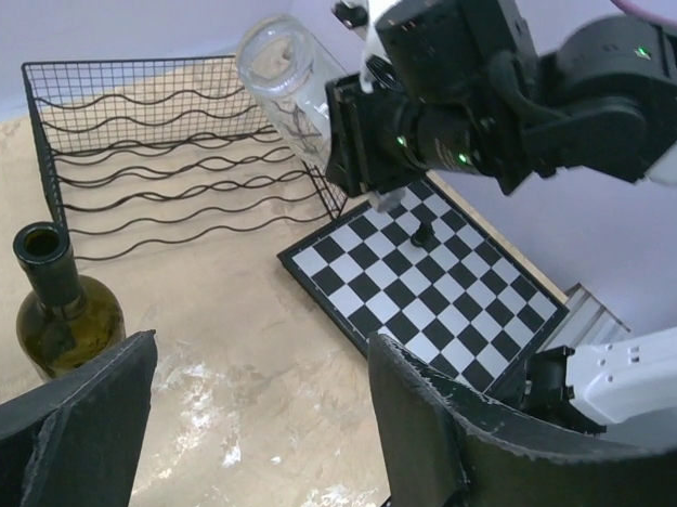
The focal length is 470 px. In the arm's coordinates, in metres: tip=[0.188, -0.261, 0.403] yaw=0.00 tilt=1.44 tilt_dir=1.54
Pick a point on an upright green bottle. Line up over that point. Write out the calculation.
Upright green bottle: at (67, 314)
Spot straight below the gripper: (191, 503)
Offset right in the picture ≈ -0.104 m
Offset up in the picture ≈ 0.084 m
Picture right, in the arm's axes = (cos(yaw), sin(yaw)) = (cos(0.00), sin(0.00)) = (1.000, 0.000)
Picture up, in the arm's axes = (-sin(yaw), cos(yaw)) = (0.000, 1.000)
Move = offset right × picture right + offset up × picture up = -0.104 × (1.000, 0.000) + 0.084 × (0.000, 1.000) = (-0.104, 0.084) m
New position = tip + move = (0.188, -0.261) + (-0.104, 0.084) = (0.084, -0.177) m
Distance to move = √((-0.104)² + 0.084²) = 0.134 m
Lined up before moving (within 0.02 m)? 0.134 ≥ 0.02, so no
